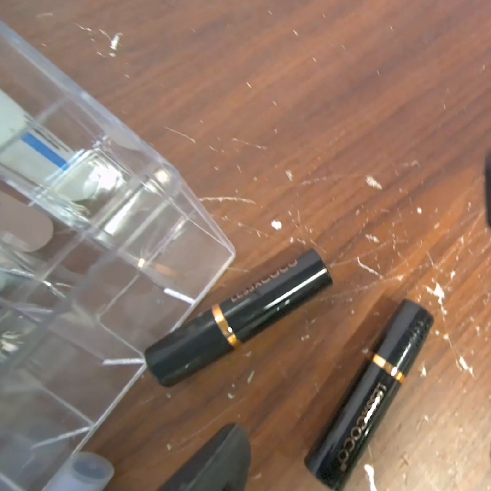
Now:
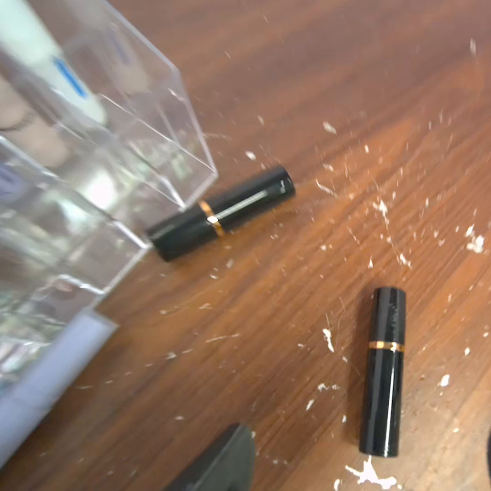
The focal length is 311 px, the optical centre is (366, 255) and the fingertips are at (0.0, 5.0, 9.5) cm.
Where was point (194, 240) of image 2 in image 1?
[204, 360]
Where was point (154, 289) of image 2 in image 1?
[158, 416]
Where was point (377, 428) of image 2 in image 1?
out of view
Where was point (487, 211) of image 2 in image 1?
out of view
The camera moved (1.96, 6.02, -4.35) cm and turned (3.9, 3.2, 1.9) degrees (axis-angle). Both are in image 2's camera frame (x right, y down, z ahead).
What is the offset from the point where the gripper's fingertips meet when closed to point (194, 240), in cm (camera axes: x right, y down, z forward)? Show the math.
In image 1: (204, 360)
Lens distortion: small
Without the rotation = (204, 360) rotated by (-3.9, -3.2, -1.9) degrees = (181, 394)
Shift in y = 394 − 240 = 154 px
Pixels from centre = 394 − 255 = 139 px
Depth = (focal length × move down − pixels from centre × move ahead) / shift = (311 × 6.02 − 139 × (-4.35)) / 154 = (1872.22 − (-604.65)) / 154 = 2476.87 / 154 = 16.1 cm
Right of the camera = (x − centre x) × depth / focal length = (194 − 366) × 16.1 / 311 = -8.9 cm
Down from the camera = (y − centre y) × depth / focal length = (240 − 255) × 16.1 / 311 = -0.8 cm
Offset = (right, down, depth) − fingertips = (-8.9, -0.8, 16.1) − (0.0, 5.0, 9.5) = (-8.9, -5.8, 6.6) cm
Is that point where the fingertips would close? no
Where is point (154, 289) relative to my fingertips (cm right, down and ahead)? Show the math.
In image 1: (158, 416)
Lens distortion: small
Without the rotation = (158, 416) rotated by (-3.9, -3.2, -1.9) degrees = (129, 459)
Shift in y = 459 − 289 = 170 px
Pixels from centre = 459 − 255 = 204 px
Depth = (focal length × move down − pixels from centre × move ahead) / shift = (311 × 6.02 − 204 × (-4.35)) / 170 = (1872.22 − (-887.4)) / 170 = 2759.62 / 170 = 16.2 cm
Right of the camera ≈ -11.0 cm
Down from the camera ≈ 1.6 cm
Offset = (right, down, depth) − fingertips = (-11.0, 1.6, 16.2) − (0.0, 5.0, 9.5) = (-11.0, -3.4, 6.7) cm
Is that point where the fingertips would close? no
